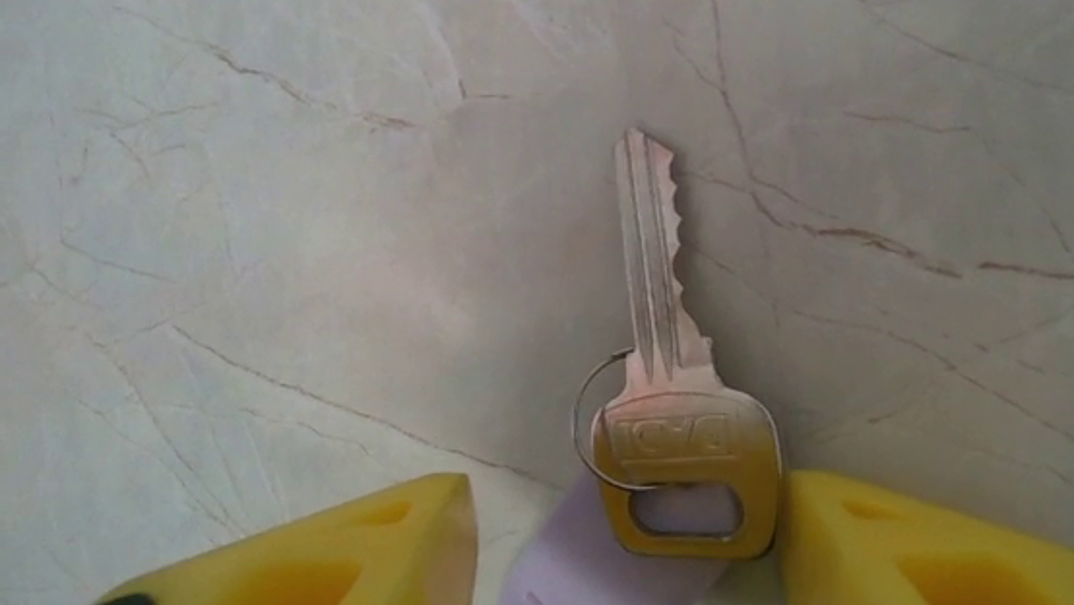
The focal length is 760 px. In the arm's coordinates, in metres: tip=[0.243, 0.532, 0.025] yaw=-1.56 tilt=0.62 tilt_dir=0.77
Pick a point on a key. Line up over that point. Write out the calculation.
Key: at (679, 433)
Spot straight below the gripper: (633, 502)
Gap right in the picture ~ 0.006 m
Gap up in the picture ~ 0.009 m
Picture right, in the arm's axes = (cos(yaw), sin(yaw)) = (cos(-1.56), sin(-1.56)) = (0.011, -1.000)
Picture up, in the arm's axes = (-sin(yaw), cos(yaw)) = (1.000, 0.011)
Move = gap right * picture right + gap up * picture up = 0.006 * (0.011, -1.000) + 0.009 * (1.000, 0.011) = (0.009, -0.006) m
New position = tip + move = (0.243, 0.532) + (0.009, -0.006) = (0.252, 0.526) m
Distance to move = sqrt(0.009**2 + (-0.006)**2) = 0.011 m
Lined up before the move (within 0.02 m)? 0.011 < 0.02, so yes
